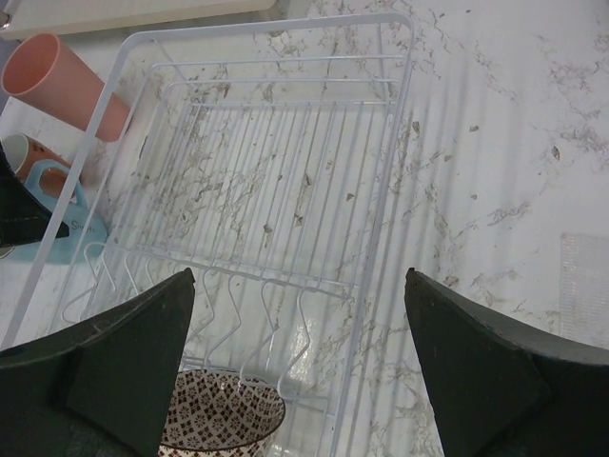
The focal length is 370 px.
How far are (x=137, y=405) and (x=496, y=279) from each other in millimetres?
305

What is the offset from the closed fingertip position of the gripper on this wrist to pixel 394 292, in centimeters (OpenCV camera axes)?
(8.6, 3.8, 19.4)

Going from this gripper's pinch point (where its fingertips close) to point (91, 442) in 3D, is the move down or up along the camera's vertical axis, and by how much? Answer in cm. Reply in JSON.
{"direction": "down", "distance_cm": 2.5}

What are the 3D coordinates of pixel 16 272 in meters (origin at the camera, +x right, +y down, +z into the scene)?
(-0.396, 0.060, 0.508)

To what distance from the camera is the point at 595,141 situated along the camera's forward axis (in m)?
0.326

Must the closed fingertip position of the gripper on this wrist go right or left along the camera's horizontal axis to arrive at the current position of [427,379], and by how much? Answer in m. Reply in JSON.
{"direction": "right", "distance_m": 0.043}

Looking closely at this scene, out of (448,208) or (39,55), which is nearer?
(448,208)

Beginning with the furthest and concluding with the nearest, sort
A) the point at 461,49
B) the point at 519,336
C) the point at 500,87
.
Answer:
the point at 461,49, the point at 500,87, the point at 519,336

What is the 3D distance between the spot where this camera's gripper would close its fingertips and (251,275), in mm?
245

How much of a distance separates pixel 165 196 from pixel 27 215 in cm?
14.7

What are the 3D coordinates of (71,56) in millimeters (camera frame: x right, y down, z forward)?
(-269, -201, 428)

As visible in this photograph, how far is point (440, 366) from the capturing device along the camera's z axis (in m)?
0.111

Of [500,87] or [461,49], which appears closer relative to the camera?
[500,87]

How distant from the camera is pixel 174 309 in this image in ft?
0.419

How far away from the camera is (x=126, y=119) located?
513mm

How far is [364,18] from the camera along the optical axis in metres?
0.307

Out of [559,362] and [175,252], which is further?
[175,252]

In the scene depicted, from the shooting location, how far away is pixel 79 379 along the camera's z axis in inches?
2.90

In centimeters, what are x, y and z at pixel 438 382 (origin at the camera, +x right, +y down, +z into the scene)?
(4.1, 4.7, 11.3)

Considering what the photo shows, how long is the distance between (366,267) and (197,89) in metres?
0.339

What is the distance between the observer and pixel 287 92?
451 millimetres

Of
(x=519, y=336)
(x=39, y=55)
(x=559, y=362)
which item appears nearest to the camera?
(x=559, y=362)

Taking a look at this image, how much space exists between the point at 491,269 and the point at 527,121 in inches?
5.88

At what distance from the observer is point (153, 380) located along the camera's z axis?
109 mm

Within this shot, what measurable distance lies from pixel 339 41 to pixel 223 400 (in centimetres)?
41.6

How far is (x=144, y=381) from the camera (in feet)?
0.337

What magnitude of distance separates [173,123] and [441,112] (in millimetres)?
337
